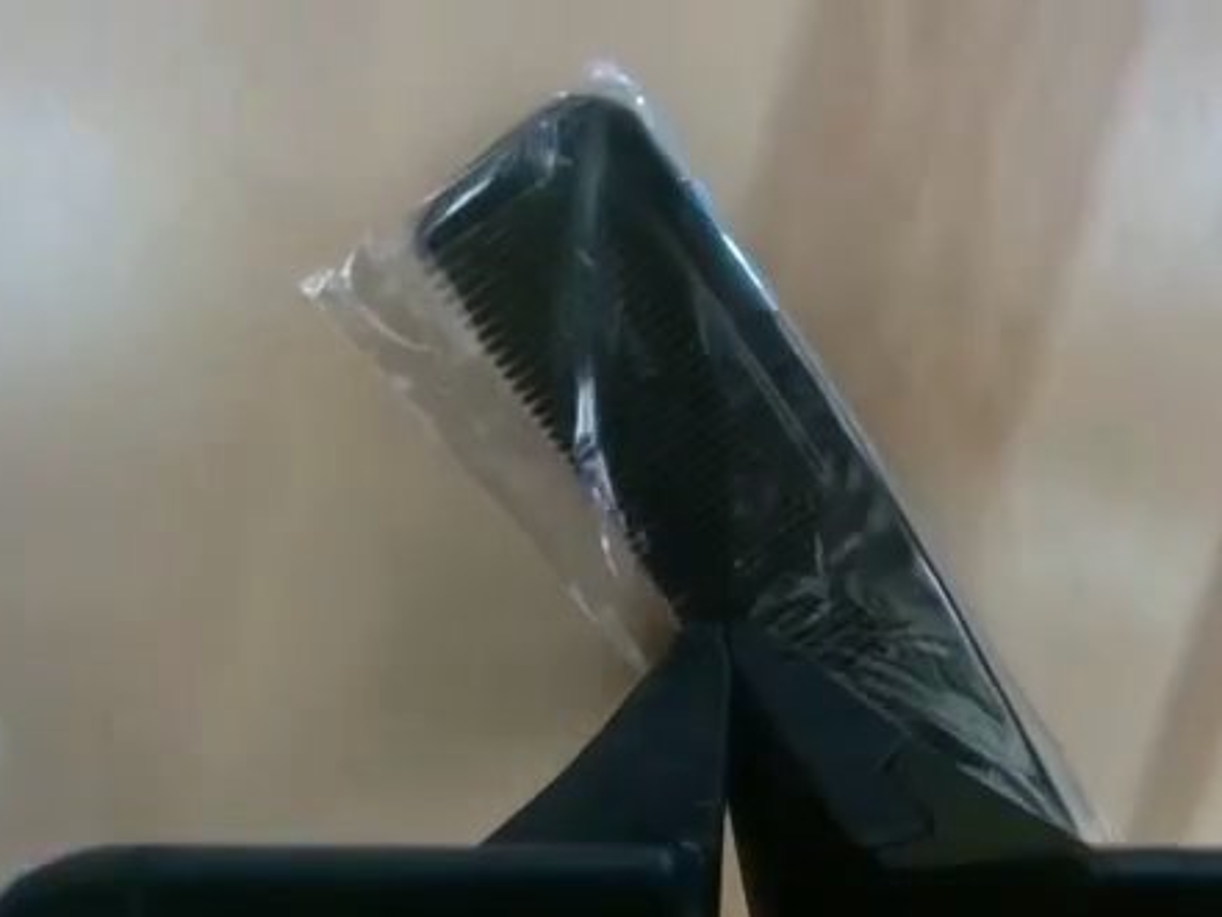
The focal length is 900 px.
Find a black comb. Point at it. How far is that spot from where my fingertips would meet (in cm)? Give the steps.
Where the fingertips would meet: at (735, 665), depth: about 11.0 cm
Black comb: at (580, 253), depth: about 9.6 cm
Forward = object depth - fingertip depth = 9.6 - 11.0 = -1.4 cm
Right of the fingertips: about -1.8 cm
Down from the fingertips: about -4.6 cm
Straight-line distance = sqrt(forward^2 + right^2 + down^2) = sqrt((-1.4)^2 + (-1.8)^2 + (-4.6)^2) = 5.1 cm
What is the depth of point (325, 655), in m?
0.093
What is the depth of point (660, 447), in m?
0.103
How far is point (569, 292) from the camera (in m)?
0.096
